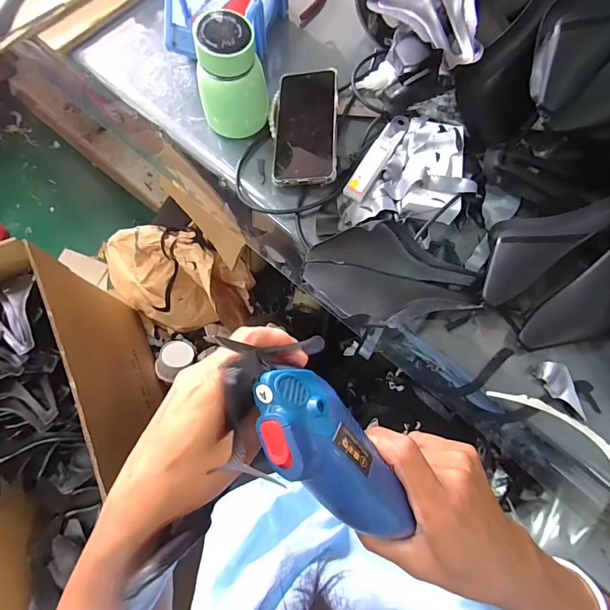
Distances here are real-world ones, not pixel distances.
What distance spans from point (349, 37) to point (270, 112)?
245 mm

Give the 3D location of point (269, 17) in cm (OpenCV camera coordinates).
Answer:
(-5.2, -41.0, 52.3)

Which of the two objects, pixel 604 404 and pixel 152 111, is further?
pixel 152 111

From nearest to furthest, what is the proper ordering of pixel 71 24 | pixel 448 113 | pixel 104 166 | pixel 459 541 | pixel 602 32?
1. pixel 459 541
2. pixel 602 32
3. pixel 448 113
4. pixel 71 24
5. pixel 104 166

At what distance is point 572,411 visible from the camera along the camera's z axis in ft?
1.318

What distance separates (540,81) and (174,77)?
45.1 centimetres

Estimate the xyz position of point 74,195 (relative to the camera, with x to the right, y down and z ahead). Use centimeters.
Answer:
(-88.6, -42.4, 142.5)

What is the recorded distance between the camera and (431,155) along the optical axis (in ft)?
1.486

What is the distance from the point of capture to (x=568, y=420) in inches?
15.89

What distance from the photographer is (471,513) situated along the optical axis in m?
0.222

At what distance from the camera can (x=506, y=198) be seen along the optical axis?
46.6 cm

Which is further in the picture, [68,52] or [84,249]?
[84,249]

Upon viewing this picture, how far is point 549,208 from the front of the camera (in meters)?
0.459

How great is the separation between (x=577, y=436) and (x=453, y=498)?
0.273m

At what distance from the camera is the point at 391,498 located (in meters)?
0.218

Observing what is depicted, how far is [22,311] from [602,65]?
0.932 meters

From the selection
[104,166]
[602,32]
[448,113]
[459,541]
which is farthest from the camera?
[104,166]

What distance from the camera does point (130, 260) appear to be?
1.094m

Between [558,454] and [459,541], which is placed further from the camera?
[558,454]

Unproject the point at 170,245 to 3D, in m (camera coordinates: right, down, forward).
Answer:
(-0.341, -0.154, 0.948)

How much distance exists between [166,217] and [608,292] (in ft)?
3.680

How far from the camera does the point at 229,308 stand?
109.8 centimetres

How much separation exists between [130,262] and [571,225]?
105.4 centimetres
